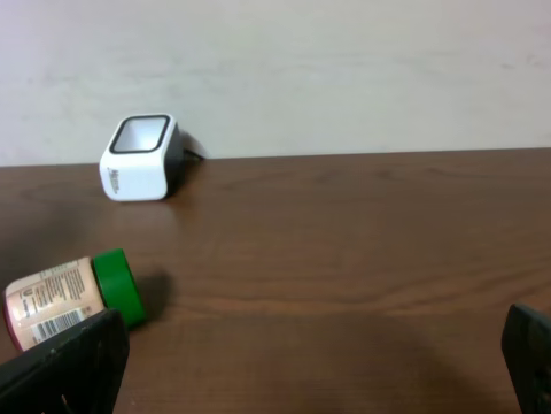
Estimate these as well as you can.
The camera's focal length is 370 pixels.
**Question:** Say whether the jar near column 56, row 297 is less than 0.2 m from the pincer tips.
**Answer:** no

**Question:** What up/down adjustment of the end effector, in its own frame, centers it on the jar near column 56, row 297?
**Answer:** 0.096 m down

